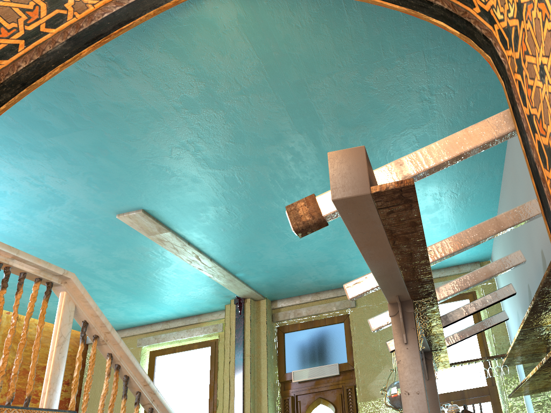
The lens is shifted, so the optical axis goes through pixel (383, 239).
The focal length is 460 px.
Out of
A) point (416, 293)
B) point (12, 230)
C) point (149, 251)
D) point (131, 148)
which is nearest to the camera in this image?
point (416, 293)

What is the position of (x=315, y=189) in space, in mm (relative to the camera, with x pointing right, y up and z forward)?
(-901, 629, 5792)

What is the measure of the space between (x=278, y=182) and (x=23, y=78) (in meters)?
2.79

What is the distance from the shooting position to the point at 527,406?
7742 mm

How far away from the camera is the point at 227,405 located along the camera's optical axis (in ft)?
27.4

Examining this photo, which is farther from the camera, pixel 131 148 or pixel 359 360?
pixel 359 360

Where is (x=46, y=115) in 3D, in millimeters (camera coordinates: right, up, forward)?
(-3040, 1102, 4071)

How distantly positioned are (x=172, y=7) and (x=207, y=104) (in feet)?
3.30

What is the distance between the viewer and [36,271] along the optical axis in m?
3.67

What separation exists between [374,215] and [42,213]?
517cm

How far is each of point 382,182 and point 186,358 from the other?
27.7 ft

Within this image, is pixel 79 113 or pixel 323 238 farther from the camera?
pixel 323 238

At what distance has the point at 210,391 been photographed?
29.5ft

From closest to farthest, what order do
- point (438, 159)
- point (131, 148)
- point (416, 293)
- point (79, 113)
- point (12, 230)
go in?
point (438, 159) < point (416, 293) < point (79, 113) < point (131, 148) < point (12, 230)

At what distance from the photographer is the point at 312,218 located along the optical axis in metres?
2.41

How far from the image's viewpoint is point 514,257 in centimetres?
465

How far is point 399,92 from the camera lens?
4.44m

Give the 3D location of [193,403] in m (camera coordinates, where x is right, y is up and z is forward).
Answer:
(-3.70, -3.21, 8.94)

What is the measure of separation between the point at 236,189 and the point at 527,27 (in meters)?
4.40

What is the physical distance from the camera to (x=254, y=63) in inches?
153

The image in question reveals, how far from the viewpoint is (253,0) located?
3367 mm

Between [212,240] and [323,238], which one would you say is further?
[323,238]

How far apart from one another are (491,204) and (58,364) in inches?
215
